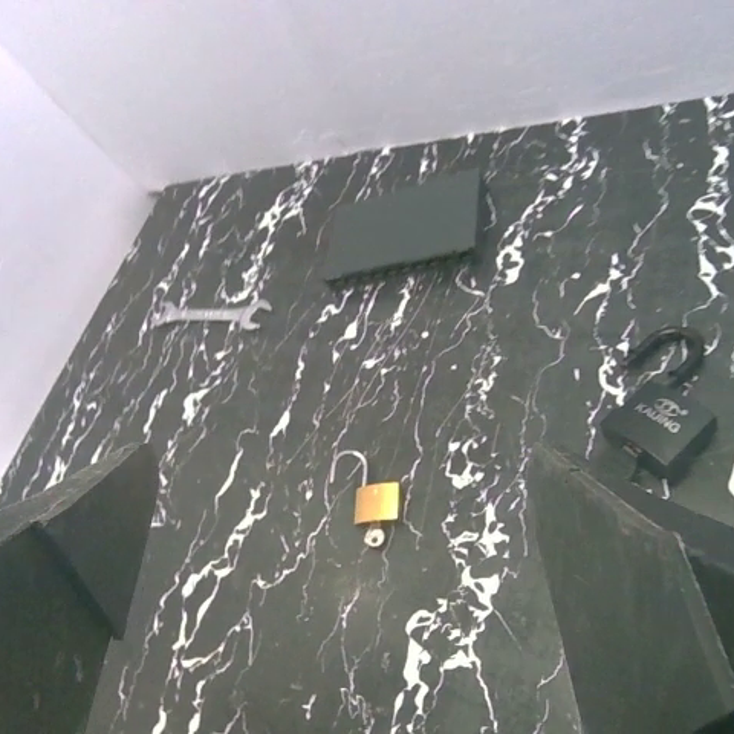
The black padlock at (661, 430) is on the left or the right of the end effector?
A. right B. left
Answer: A.
Distance the end effector must still advance to draw even with the black padlock at (661, 430)?
A. 0.39 m B. 0.25 m C. 0.16 m D. 0.10 m
Answer: C.
